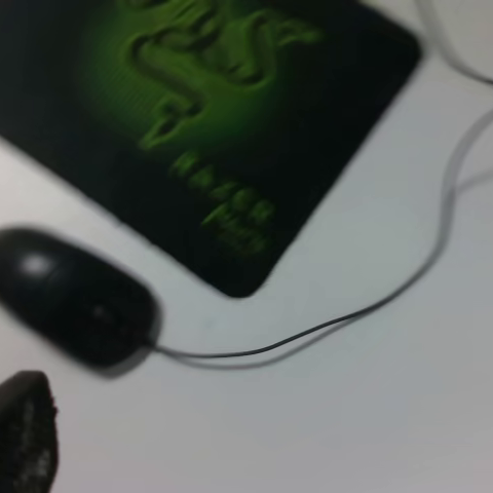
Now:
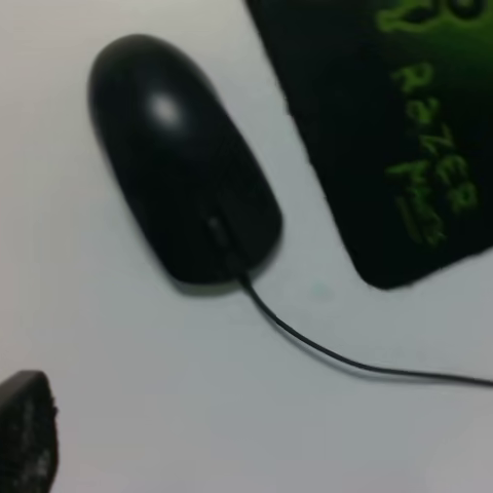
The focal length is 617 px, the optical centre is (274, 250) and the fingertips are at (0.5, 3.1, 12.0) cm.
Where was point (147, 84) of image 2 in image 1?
[14, 255]
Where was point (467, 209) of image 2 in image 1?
[270, 214]
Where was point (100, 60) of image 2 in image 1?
out of view
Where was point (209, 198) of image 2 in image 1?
[86, 296]
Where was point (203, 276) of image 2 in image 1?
[116, 355]
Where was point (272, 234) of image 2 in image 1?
[144, 298]
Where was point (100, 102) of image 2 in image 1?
out of view
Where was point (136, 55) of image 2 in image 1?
[0, 243]
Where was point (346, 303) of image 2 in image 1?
[230, 319]
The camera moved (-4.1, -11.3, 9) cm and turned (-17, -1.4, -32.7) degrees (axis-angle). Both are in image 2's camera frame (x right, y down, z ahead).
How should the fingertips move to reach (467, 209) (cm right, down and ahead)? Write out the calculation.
Same point in image 1: (270, 214)
Lens distortion: small
With the camera's turn undone = (270, 214) rotated by (17, 1.4, 32.7) degrees = (359, 40)
Disparity in y = 40 − 209 = -169 px
Pixels from centre = 40 − 250 = -210 px
Depth = (focal length × move down − pixels from centre × move ahead) ÷ disparity = (617 × (-11.3) − (-210) × 9) ÷ (-169) = (-6972.1 − (-1890)) ÷ (-169) = -5082.1 ÷ (-169) = 30.1 cm
Right of the camera = (x − centre x) × depth ÷ focal length = (467 − 274) × 30.1 ÷ 617 = 9.4 cm
Down from the camera = (y − centre y) × depth ÷ focal length = (209 − 250) × 30.1 ÷ 617 = -2.0 cm
From the fingertips = (right, down, depth) − fingertips = (9.4, -2.0, 30.1) − (0.5, 3.1, 12.0) = (8.9, -5.1, 18.1) cm
Between the fingers? no
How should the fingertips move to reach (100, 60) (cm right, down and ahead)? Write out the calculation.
Same point in image 1: out of view, so can't triangulate
Estimated depth ≈ 26.1 cm
Right of the camera = (x − centre x) × depth ÷ focal length = (100 − 274) × 26.1 ÷ 617 = -7.4 cm
Down from the camera = (y − centre y) × depth ÷ focal length = (60 − 250) × 26.1 ÷ 617 = -8.0 cm
From the fingertips = (right, down, depth) − fingertips = (-7.4, -8.0, 26.1) − (0.5, 3.1, 12.0) = (-7.9, -11.1, 14.1) cm
Between the fingers? no
